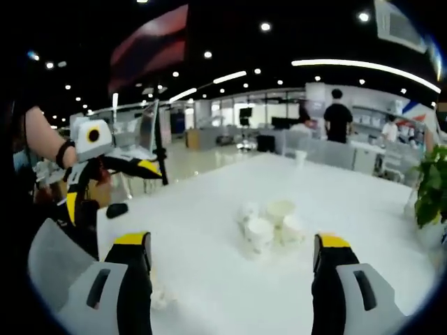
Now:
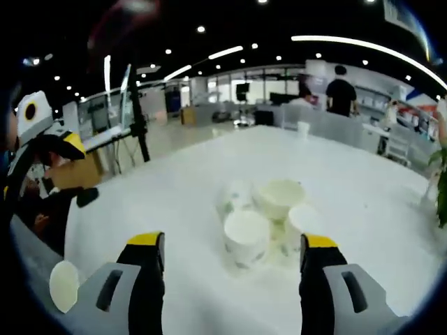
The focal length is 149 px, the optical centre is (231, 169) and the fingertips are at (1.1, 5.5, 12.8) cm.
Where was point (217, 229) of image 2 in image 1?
[237, 237]
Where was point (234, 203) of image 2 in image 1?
[250, 216]
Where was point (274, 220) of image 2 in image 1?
[276, 226]
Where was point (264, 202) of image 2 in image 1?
[270, 215]
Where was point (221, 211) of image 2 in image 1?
[241, 222]
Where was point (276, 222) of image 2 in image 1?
[277, 227]
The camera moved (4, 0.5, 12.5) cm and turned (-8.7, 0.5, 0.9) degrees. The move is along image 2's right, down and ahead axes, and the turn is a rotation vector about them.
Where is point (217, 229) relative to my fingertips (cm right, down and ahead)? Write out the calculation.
Same point in image 1: (237, 237)
Lens distortion: too large to triangulate
Estimated depth ≈ 24.6 cm
Right of the camera ≈ -2.4 cm
Down from the camera ≈ 10.5 cm
Offset = (right, down, depth) − fingertips = (-2.4, 10.5, 24.6) − (1.1, 5.5, 12.8) = (-3.5, 5.0, 11.8) cm
Would closing now pinch that exact spot? no
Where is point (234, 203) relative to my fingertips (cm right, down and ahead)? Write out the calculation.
Same point in image 1: (250, 216)
Lens distortion: too large to triangulate
Estimated depth ≈ 22.3 cm
Right of the camera = (x − centre x) × depth ÷ focal length = (234 − 231) × 22.3 ÷ 149 = 0.4 cm
Down from the camera = (y − centre y) × depth ÷ focal length = (203 − 169) × 22.3 ÷ 149 = 5.1 cm
Offset = (right, down, depth) − fingertips = (0.4, 5.1, 22.3) − (1.1, 5.5, 12.8) = (-0.7, -0.4, 9.5) cm
Would closing now pinch that exact spot? no
